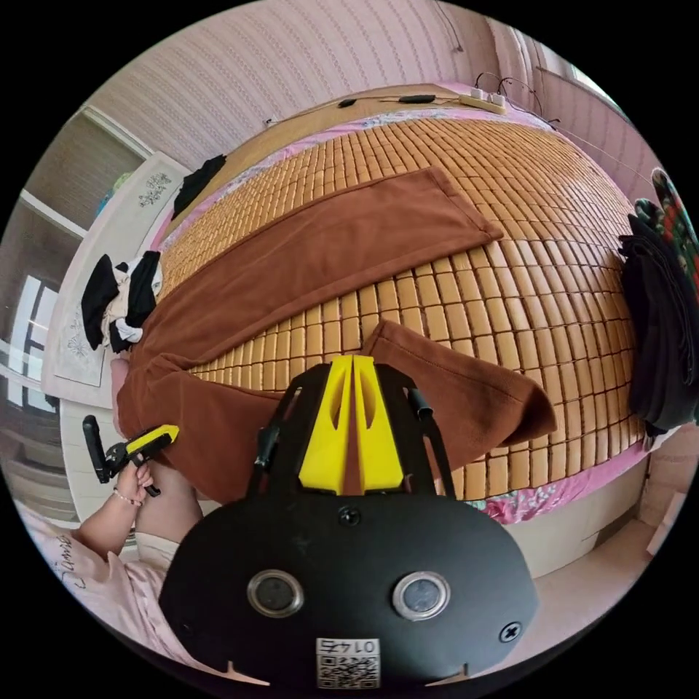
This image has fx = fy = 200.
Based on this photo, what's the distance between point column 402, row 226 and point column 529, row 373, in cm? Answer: 23 cm
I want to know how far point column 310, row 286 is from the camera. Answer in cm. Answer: 25 cm
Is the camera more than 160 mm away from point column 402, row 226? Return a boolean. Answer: True
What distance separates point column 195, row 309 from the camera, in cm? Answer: 36 cm
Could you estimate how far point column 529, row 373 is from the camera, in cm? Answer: 15 cm
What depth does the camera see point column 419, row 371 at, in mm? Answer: 181 mm
